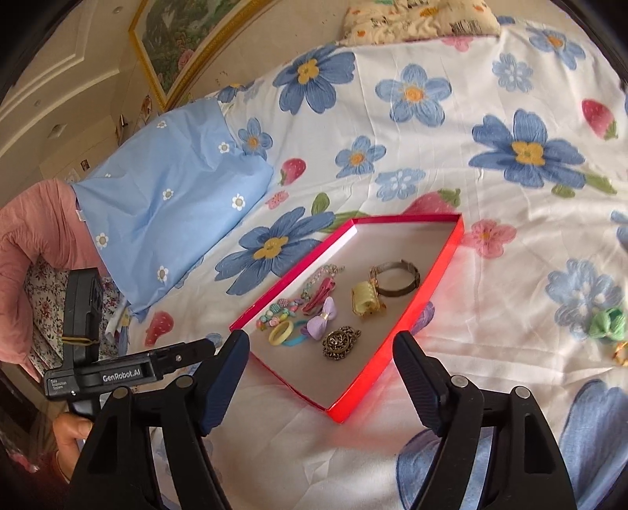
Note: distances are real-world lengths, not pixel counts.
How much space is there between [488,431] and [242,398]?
207 millimetres

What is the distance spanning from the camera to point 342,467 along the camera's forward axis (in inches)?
4.69

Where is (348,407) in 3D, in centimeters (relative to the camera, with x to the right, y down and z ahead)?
(2.3, 10.5, 16.0)

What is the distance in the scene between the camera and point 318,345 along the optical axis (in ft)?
0.819

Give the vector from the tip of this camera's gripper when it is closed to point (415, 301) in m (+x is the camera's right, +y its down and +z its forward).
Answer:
(0.084, -0.008, 0.072)

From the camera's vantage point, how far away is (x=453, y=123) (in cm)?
41.2

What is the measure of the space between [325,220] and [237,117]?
1.991ft

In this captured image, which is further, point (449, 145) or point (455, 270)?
point (449, 145)

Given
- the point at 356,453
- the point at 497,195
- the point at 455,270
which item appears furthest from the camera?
the point at 497,195

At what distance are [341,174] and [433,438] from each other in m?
0.595

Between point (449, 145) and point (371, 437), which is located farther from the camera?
point (449, 145)

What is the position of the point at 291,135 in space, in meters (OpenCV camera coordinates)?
(-0.085, -0.412, 0.664)

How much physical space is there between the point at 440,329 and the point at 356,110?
557mm

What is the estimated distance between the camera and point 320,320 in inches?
10.01

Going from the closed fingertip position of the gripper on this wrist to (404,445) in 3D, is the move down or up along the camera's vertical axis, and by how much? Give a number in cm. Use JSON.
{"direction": "down", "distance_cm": 7.9}

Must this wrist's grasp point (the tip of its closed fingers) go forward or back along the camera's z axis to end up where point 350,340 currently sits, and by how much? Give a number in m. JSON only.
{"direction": "forward", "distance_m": 0.096}

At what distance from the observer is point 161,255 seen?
584 millimetres

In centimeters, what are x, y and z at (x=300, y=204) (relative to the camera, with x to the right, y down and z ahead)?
(-4.7, -16.5, 60.7)

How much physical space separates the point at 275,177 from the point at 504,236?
0.717 metres

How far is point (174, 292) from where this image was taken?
0.544 meters

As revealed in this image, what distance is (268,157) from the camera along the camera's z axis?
0.769 m

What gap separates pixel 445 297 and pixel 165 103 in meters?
1.939

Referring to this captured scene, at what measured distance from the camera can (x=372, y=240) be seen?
14.93 inches

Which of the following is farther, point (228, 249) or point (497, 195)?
point (228, 249)

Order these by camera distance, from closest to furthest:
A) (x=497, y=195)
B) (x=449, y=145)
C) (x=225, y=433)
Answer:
1. (x=225, y=433)
2. (x=497, y=195)
3. (x=449, y=145)

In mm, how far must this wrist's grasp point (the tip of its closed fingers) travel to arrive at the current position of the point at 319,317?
127

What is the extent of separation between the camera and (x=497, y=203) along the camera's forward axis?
0.924 feet
